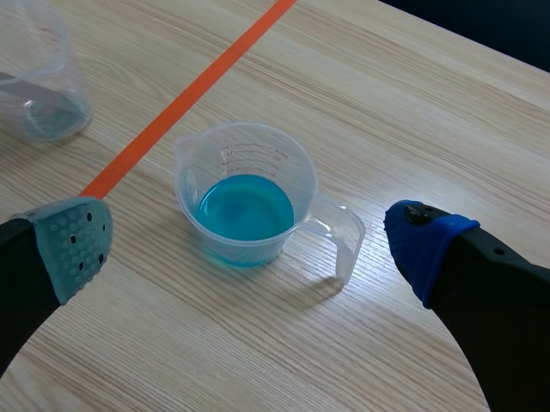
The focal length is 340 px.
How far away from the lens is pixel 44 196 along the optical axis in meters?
0.291

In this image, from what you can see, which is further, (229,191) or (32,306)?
(229,191)

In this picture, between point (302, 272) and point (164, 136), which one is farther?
point (164, 136)

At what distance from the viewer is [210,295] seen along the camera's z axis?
26.9 centimetres

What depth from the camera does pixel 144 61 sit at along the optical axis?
0.376 metres

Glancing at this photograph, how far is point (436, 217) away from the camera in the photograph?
0.298ft

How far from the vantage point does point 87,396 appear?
0.754 feet

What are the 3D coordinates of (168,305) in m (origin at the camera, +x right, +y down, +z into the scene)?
(-0.088, 0.079, 0.262)

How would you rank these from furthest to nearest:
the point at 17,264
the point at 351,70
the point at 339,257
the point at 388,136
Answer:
the point at 351,70 > the point at 388,136 > the point at 339,257 > the point at 17,264

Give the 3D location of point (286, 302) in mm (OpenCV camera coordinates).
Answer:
(5, 80, 273)

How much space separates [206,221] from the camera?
26.7 centimetres

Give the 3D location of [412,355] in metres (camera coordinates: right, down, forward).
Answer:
(0.105, 0.121, 0.264)

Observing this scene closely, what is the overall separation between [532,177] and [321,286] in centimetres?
27.1

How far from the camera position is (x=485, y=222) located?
1.077ft

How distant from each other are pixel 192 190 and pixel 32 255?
0.173 metres

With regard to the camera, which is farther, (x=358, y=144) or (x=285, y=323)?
(x=358, y=144)

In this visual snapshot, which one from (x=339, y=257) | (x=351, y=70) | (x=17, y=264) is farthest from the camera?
(x=351, y=70)

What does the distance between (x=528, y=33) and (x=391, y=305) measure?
444 millimetres

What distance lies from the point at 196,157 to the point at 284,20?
0.292 m

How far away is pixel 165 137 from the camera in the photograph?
1.090ft

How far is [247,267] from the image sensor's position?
0.283 meters

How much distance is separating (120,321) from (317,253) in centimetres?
16.6

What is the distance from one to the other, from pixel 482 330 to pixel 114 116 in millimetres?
358
